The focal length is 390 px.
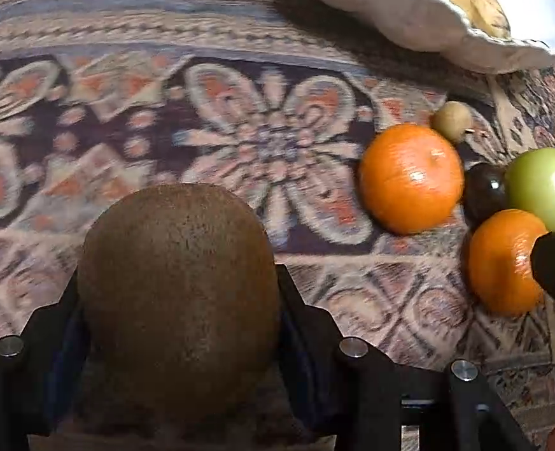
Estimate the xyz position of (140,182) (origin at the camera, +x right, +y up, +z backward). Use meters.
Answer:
(-0.055, 0.017, -0.151)

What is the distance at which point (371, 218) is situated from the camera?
17.1 centimetres

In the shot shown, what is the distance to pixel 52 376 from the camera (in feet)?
0.215

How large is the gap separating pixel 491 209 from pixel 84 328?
180 mm

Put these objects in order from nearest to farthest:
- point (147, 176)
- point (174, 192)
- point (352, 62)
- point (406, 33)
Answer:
point (174, 192) < point (147, 176) < point (406, 33) < point (352, 62)

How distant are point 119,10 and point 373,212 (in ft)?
0.565

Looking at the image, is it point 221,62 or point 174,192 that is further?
point 221,62

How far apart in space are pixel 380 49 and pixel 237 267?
0.185 metres

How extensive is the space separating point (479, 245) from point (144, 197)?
143mm

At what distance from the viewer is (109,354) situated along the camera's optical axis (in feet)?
0.273

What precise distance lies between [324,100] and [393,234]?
0.074 meters

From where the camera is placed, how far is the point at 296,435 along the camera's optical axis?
0.432 ft

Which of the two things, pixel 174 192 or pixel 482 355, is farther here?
pixel 482 355

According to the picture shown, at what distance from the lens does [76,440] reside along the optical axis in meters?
0.112

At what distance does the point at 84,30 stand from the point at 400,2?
0.539ft

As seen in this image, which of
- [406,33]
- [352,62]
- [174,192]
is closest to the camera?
[174,192]

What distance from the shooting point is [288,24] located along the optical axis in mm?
205

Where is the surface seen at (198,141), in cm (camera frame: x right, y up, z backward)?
(-3.4, 3.6, -16.4)

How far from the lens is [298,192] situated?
0.167m

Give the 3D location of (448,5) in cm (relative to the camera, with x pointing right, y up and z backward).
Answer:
(8.0, 8.8, -13.9)

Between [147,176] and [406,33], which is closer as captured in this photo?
[147,176]

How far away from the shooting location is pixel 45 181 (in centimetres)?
14.0

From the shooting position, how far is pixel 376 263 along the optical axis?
163 millimetres
